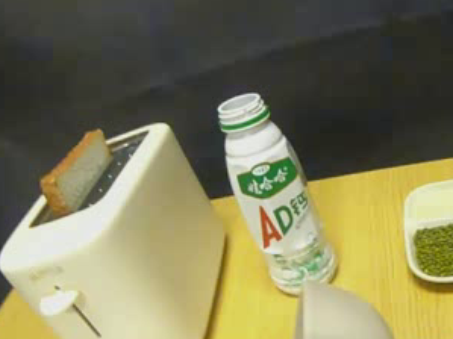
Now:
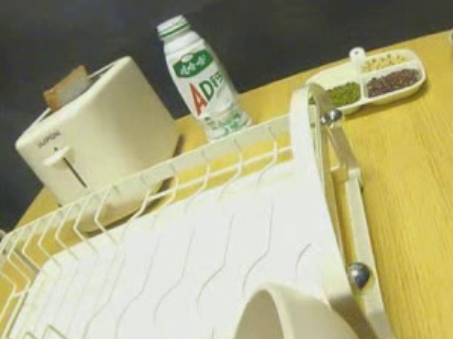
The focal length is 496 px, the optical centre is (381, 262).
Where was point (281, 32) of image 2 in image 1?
[367, 108]
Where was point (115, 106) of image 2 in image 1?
[149, 227]
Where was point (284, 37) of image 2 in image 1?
[370, 116]
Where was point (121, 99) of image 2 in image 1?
[158, 214]
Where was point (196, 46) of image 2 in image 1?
[275, 151]
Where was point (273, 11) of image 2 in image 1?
[356, 69]
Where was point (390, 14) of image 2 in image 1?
out of view
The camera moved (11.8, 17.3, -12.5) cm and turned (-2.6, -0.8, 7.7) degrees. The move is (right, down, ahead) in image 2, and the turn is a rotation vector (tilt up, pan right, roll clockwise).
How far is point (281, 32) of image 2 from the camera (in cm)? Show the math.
Same point in image 1: (367, 108)
Lens distortion: too large to triangulate
Estimated depth ~ 75.6 cm
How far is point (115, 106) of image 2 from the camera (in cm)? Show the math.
Same point in image 1: (149, 227)
Lens distortion: too large to triangulate
Estimated depth ~ 46.1 cm
